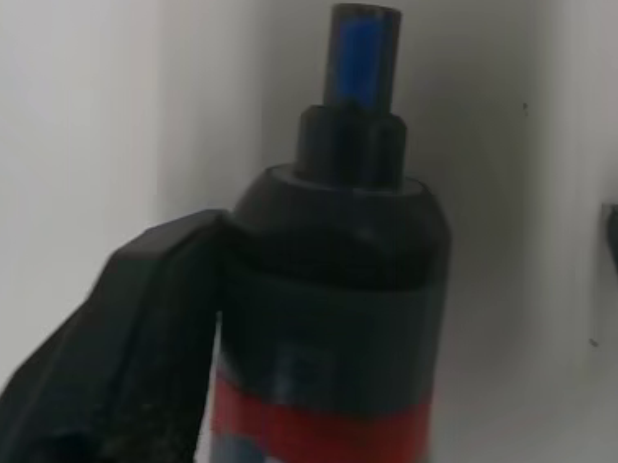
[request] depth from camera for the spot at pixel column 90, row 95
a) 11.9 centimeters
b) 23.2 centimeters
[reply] a)
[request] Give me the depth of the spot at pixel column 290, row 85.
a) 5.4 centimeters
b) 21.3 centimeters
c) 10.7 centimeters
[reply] c)
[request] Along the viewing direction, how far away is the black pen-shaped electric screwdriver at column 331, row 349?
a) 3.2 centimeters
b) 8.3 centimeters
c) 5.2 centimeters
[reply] b)
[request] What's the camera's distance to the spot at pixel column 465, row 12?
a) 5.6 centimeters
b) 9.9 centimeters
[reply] b)
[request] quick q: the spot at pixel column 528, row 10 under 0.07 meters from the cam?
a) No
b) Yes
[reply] a)
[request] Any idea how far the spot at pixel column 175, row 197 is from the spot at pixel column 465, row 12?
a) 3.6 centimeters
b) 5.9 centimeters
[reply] b)
